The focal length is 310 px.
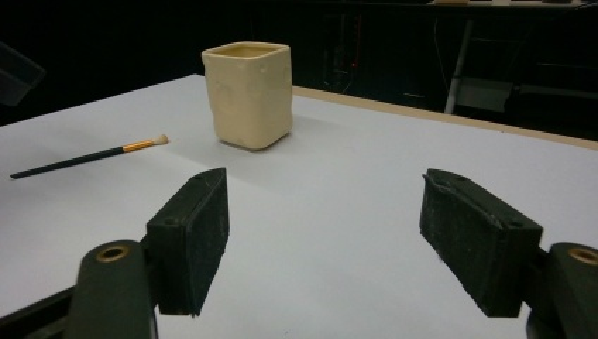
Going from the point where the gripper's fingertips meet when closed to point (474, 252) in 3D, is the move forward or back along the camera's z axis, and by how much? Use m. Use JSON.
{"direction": "back", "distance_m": 0.035}

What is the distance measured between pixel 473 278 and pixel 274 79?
29.6 centimetres

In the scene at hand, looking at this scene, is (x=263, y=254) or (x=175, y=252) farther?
(x=263, y=254)

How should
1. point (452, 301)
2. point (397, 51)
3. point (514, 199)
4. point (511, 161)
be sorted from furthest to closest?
1. point (397, 51)
2. point (511, 161)
3. point (514, 199)
4. point (452, 301)

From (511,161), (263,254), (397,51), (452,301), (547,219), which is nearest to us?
(452,301)

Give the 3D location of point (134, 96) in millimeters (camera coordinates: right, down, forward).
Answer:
(-298, -134, 556)

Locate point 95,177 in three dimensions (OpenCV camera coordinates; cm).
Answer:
(-21.6, 0.8, 32.4)

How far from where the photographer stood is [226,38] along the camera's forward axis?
1.238m

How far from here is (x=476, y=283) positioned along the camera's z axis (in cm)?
7.7

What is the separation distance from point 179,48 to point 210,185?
1.131 meters

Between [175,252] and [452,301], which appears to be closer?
[175,252]

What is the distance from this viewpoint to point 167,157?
0.358 meters

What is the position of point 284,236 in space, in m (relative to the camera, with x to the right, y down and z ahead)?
(-0.011, 0.053, 0.243)

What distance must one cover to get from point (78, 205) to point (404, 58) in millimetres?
1905

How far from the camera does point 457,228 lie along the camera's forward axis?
0.275 ft

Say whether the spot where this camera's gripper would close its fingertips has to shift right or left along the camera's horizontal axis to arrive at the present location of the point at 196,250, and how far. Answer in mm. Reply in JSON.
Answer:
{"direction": "left", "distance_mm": 34}

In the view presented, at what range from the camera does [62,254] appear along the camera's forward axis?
23.0 cm

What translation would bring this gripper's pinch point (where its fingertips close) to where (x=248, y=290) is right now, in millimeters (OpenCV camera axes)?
(-41, 71, 89)

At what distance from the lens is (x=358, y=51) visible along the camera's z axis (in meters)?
1.958

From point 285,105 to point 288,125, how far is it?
29mm

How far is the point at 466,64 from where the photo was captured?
1488 mm

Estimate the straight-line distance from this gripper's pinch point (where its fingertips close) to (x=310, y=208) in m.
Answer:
0.162

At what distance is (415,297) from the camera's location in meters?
0.193

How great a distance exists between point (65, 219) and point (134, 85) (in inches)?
32.60

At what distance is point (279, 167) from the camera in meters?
0.333

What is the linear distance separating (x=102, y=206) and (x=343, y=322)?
23.6 cm

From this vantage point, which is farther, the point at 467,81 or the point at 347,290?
the point at 467,81
